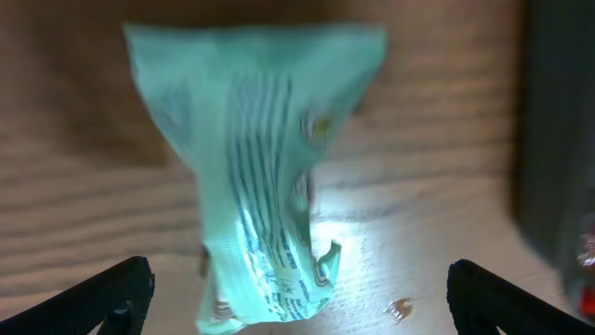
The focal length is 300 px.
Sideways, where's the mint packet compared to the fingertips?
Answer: Left by 15 mm
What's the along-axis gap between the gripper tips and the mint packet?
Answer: 20 mm
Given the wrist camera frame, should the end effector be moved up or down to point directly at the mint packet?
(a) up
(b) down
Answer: (a) up
